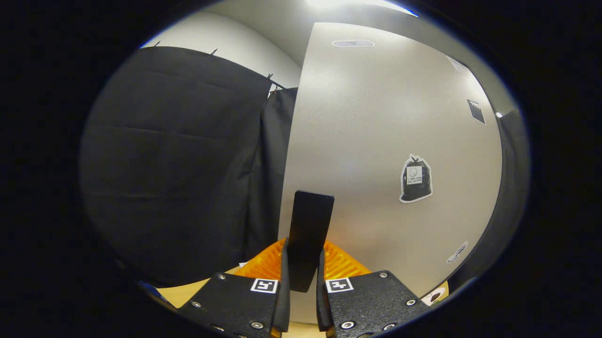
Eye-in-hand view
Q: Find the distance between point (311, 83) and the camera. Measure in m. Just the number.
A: 0.168
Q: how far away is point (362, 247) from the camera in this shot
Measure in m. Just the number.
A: 0.134
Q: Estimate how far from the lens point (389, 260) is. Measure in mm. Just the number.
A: 120
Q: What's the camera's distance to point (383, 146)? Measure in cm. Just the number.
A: 13.6
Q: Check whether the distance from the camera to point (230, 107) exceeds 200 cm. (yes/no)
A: no
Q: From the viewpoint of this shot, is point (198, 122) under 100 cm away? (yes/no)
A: yes
